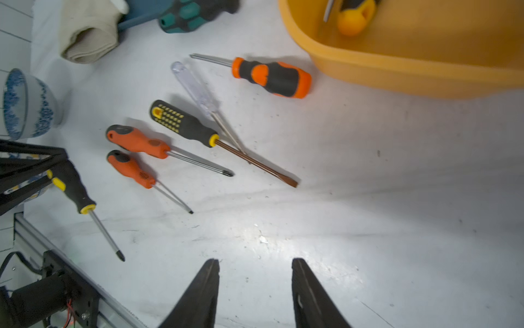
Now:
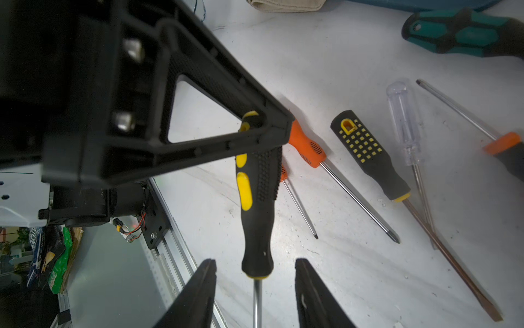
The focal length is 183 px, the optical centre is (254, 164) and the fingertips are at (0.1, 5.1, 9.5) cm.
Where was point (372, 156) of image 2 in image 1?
[179, 124]
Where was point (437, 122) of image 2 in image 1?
[214, 76]
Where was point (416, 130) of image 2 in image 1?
[203, 89]
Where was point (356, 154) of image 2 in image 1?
[172, 129]
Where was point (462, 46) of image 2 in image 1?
[190, 20]
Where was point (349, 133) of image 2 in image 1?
[160, 117]
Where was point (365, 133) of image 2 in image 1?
[168, 110]
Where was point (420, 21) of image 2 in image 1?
[161, 17]
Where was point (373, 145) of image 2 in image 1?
[176, 116]
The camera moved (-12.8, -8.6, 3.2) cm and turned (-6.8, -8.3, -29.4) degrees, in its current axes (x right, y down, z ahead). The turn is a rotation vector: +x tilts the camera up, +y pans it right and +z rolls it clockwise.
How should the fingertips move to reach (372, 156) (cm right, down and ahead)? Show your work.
Match in image 1: (179, 124)
Lens distortion: small
Without the rotation = (179, 124) rotated by (6.8, 8.3, 29.4) degrees = (239, 78)
Parallax in x = 239 - 372 = -133 px
Pixels from centre = 239 - 254 = -15 px
Depth = (focal length * move right - pixels from centre * move ahead) / parallax = (183 * (-12.8) - (-15) * 3.2) / (-133) = (-2342.4 - (-48)) / (-133) = -2294.4 / (-133) = 17.3 cm
Right of the camera = (x - centre x) * depth / focal length = (372 - 254) * 17.3 / 183 = 11.2 cm
Down from the camera = (y - centre y) * depth / focal length = (156 - 164) * 17.3 / 183 = -0.8 cm
From the fingertips = (right, down, depth) - fingertips = (11.2, -0.8, 17.3) - (0.1, 5.1, 9.5) = (11.1, -5.9, 7.8) cm
Would closing now pinch that exact spot? no
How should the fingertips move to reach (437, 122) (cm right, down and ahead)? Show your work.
Match in image 1: (214, 76)
Lens distortion: small
Without the rotation = (214, 76) rotated by (6.8, 8.3, 29.4) degrees = (295, 46)
Parallax in x = 295 - 437 = -142 px
Pixels from centre = 295 - 254 = 41 px
Depth = (focal length * move right - pixels from centre * move ahead) / parallax = (183 * (-12.8) - 41 * 3.2) / (-142) = (-2342.4 - 131.2) / (-142) = -2473.6 / (-142) = 17.4 cm
Right of the camera ≈ 17.5 cm
Down from the camera ≈ -3.7 cm
From the fingertips = (right, down, depth) - fingertips = (17.5, -3.7, 17.4) - (0.1, 5.1, 9.5) = (17.4, -8.8, 7.9) cm
Would closing now pinch that exact spot? no
